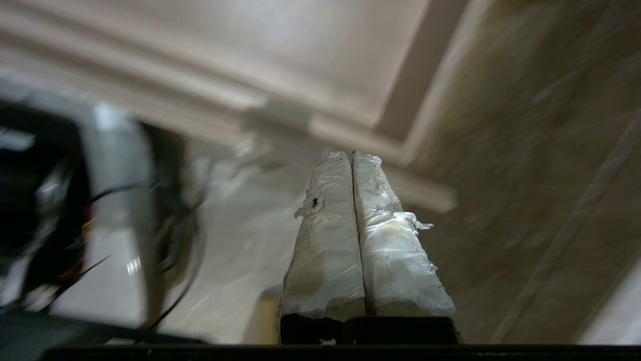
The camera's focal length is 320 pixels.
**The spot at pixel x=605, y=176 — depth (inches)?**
10.5in.

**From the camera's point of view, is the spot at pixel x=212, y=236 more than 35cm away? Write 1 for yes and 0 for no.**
1

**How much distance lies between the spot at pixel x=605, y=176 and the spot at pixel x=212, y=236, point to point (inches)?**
30.3in.

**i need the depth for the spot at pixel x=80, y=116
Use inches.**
17.7in.

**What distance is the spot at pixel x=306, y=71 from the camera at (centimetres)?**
42.4cm.

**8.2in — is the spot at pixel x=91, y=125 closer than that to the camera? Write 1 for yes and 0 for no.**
0

